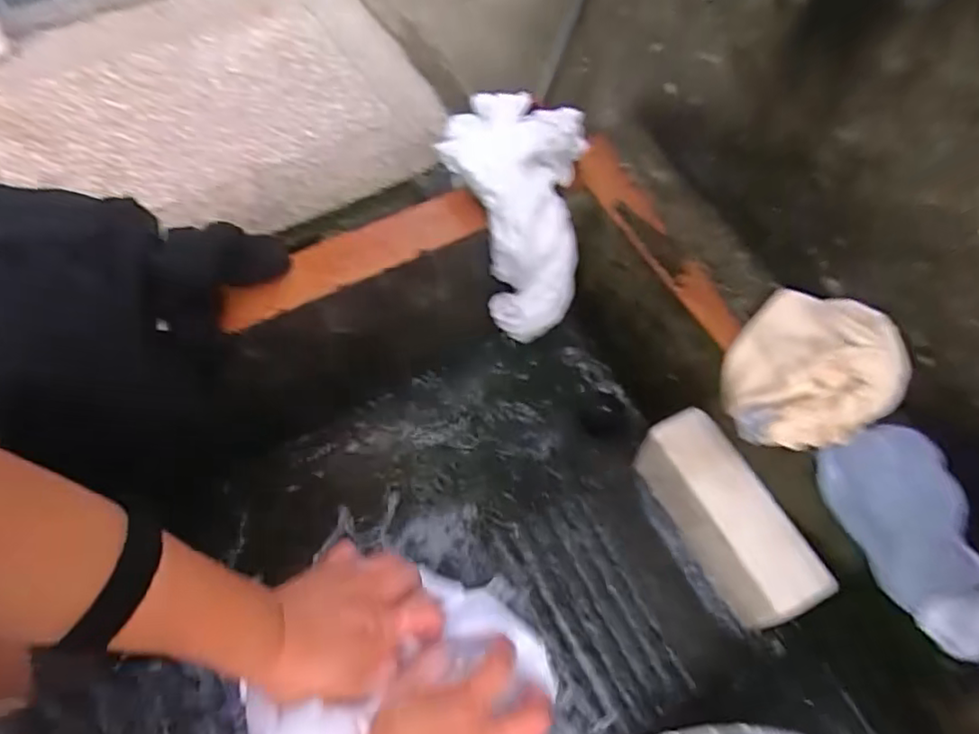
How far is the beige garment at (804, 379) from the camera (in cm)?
51.5
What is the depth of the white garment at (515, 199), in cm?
62.9
